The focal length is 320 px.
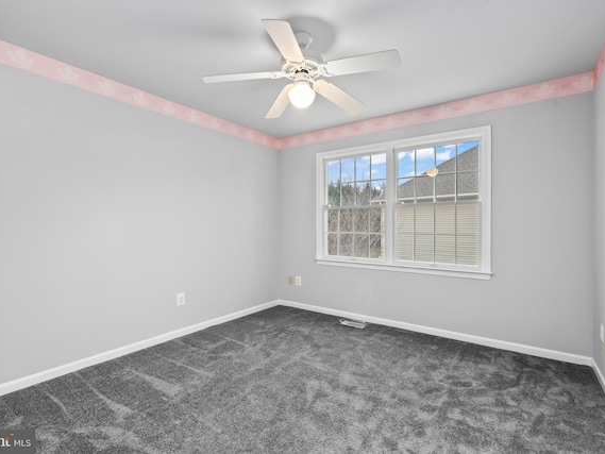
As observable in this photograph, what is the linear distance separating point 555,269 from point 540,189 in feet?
2.38

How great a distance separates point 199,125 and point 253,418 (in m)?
3.00

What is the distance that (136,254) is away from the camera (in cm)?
309

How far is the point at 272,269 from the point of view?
15.3 feet

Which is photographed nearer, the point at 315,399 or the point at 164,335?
the point at 315,399

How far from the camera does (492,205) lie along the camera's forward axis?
315 cm

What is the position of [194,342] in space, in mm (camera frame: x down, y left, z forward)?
(1182, 1106, 3256)

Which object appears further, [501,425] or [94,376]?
[94,376]

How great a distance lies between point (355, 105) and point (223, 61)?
3.54ft

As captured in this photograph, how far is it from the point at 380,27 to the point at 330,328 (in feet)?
9.74

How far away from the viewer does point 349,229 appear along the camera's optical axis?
427 centimetres

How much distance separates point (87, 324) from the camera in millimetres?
2722

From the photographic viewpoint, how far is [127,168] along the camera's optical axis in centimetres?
300

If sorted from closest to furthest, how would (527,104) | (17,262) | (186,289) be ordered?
(17,262) < (527,104) < (186,289)

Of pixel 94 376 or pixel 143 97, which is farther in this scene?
pixel 143 97

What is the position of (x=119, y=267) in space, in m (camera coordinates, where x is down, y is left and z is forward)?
(0.37, 1.69, 2.96)

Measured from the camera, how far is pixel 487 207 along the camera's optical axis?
318cm

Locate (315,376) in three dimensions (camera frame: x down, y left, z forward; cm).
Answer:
(119, -10, 254)

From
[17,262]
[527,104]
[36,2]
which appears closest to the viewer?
[36,2]

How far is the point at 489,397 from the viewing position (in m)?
2.23

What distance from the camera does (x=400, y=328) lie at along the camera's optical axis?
3.69 metres

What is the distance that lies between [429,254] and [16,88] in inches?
157

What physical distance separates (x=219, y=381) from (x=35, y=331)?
1.45 metres
